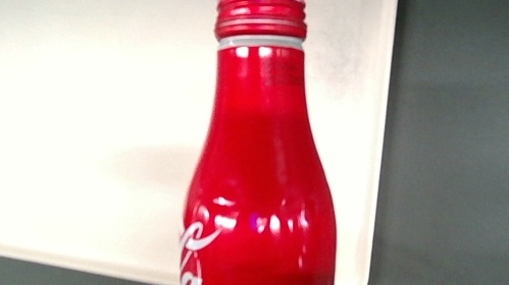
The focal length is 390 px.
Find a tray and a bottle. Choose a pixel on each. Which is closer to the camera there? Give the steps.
Tray: pixel (83, 42), depth ≈ 32.0 cm
Bottle: pixel (257, 242), depth ≈ 10.7 cm
Compare the depths: 10.7 < 32.0
Closer to the camera: bottle
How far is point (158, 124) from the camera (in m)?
0.318
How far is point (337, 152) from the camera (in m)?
0.289
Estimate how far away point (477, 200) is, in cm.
27.4
